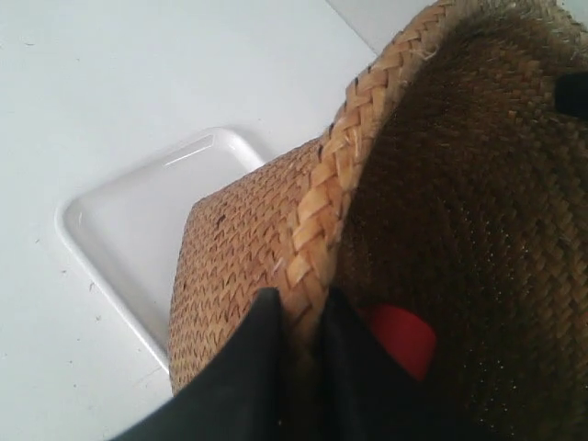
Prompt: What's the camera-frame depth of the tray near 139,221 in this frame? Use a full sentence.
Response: The tray near 139,221 has a depth from the camera of 35.8 cm.

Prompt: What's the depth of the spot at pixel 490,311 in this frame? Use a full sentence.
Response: The spot at pixel 490,311 has a depth from the camera of 23.4 cm.

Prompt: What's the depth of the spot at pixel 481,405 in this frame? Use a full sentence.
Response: The spot at pixel 481,405 has a depth from the camera of 22.4 cm.

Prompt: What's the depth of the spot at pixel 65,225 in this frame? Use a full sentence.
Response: The spot at pixel 65,225 has a depth from the camera of 33.5 cm.

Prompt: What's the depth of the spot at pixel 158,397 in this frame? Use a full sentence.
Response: The spot at pixel 158,397 has a depth from the camera of 30.1 cm.

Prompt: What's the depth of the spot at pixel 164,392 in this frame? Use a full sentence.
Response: The spot at pixel 164,392 has a depth from the camera of 30.4 cm.

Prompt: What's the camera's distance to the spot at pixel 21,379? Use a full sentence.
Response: In camera coordinates, the spot at pixel 21,379 has a depth of 27.7 cm.

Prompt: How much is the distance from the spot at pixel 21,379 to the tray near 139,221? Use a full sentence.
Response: Measured in 3D, the distance from the spot at pixel 21,379 to the tray near 139,221 is 13.0 cm.

